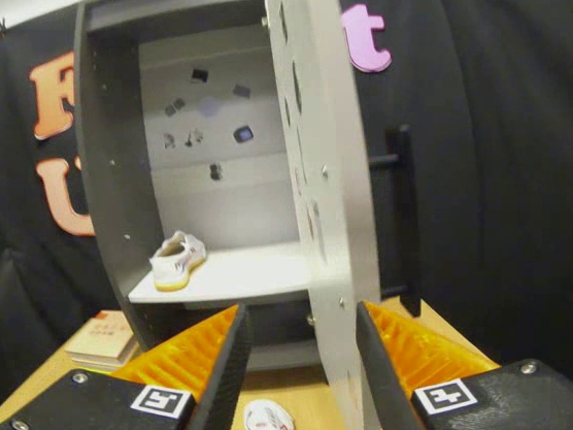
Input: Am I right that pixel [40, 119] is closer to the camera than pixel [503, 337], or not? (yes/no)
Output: yes
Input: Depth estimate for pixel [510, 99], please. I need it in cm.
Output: Maybe 92.6 cm.
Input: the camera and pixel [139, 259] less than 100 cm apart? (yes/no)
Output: yes
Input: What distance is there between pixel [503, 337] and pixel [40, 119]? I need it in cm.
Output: Approximately 197.1 cm.
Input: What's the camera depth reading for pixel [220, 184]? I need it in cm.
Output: Close to 77.0 cm.
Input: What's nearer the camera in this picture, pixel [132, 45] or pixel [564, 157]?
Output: It looks like pixel [132, 45] is nearer.
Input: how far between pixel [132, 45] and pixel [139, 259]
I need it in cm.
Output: About 56.4 cm, straight-line.
